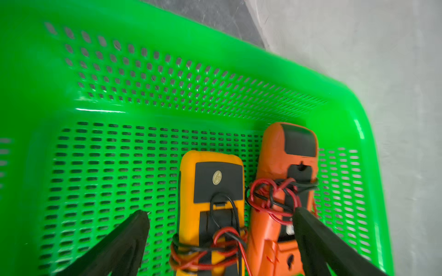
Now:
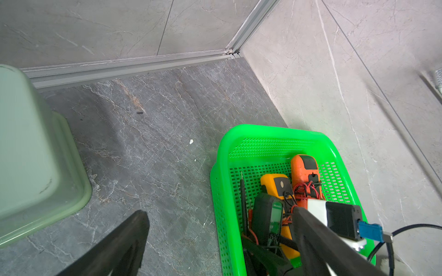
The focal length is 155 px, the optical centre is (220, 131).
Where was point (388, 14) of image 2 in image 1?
out of view
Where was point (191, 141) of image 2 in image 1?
out of view
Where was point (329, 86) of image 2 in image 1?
out of view
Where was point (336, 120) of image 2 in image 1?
[381, 64]
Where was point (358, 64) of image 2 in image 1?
out of view
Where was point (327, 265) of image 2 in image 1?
on the gripper
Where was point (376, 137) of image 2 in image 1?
out of view
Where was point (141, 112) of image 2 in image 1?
out of view
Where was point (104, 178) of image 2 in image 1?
out of view
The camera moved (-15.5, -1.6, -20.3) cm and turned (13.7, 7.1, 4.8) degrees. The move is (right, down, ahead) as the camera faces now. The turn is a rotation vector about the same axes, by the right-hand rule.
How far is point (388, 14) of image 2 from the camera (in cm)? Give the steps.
Same point in image 1: out of view, so can't triangulate
Estimated depth ≈ 31.8 cm
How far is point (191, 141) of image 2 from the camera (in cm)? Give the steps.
Same point in image 1: out of view, so can't triangulate
Estimated depth ≈ 29.7 cm
